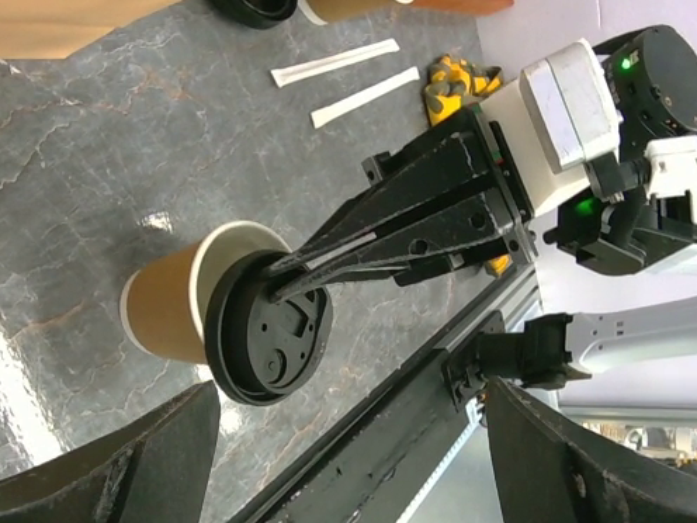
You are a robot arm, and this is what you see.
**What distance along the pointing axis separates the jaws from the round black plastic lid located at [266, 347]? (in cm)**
Approx. 9.8 centimeters

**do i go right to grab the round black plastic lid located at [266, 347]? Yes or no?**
No

